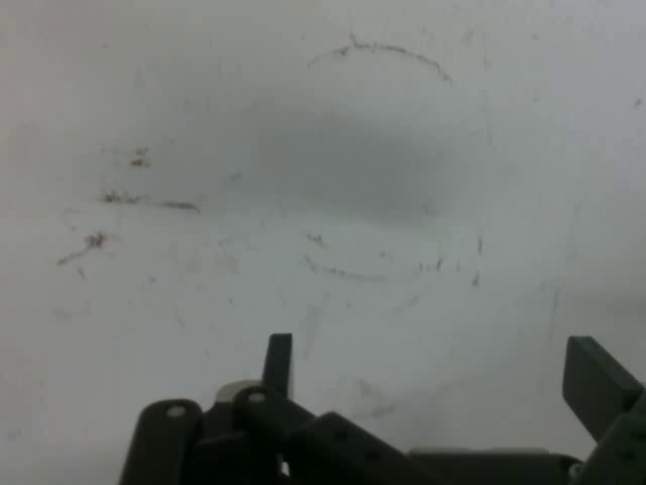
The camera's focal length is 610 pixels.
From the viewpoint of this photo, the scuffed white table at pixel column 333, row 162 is 27.6 cm away.
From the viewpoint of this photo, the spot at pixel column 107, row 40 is 27.4 cm away.
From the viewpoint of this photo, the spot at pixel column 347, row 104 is 27.2 cm away.
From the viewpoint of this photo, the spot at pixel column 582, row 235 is 27.5 cm away.
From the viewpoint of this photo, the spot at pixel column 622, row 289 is 27.7 cm away.
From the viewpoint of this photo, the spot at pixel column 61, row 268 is 28.9 cm away.
